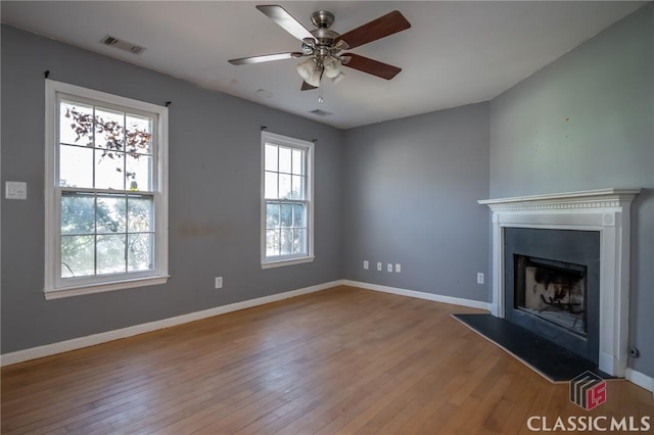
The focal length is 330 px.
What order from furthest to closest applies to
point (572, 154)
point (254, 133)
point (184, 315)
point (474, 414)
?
1. point (254, 133)
2. point (184, 315)
3. point (572, 154)
4. point (474, 414)

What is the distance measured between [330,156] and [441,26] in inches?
119

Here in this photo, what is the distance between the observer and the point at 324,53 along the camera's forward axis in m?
2.24

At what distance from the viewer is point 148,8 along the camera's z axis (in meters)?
2.27

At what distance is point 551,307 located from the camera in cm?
327

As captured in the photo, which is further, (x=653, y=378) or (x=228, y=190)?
(x=228, y=190)

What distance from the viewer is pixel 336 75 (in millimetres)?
2398

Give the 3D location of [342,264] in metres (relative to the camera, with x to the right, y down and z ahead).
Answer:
(0.27, 0.80, 5.54)

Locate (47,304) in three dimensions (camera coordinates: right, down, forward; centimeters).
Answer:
(-228, 71, 267)

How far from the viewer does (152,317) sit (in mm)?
3275

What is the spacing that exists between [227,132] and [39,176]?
6.03 feet

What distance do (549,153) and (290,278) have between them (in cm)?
339

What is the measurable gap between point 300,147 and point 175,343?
10.1 feet

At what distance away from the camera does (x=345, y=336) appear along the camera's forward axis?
3.17 metres

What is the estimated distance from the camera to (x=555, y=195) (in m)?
2.81

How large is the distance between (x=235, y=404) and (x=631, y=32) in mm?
3710

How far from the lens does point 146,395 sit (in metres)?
2.11

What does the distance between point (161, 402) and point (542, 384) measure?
2520 millimetres

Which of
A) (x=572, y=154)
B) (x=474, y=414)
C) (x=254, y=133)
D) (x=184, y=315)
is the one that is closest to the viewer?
(x=474, y=414)

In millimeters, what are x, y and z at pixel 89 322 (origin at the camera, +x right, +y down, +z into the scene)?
(-2084, 919, 2871)

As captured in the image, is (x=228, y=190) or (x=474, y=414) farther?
(x=228, y=190)

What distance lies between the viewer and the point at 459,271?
14.1 ft

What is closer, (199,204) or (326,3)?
(326,3)
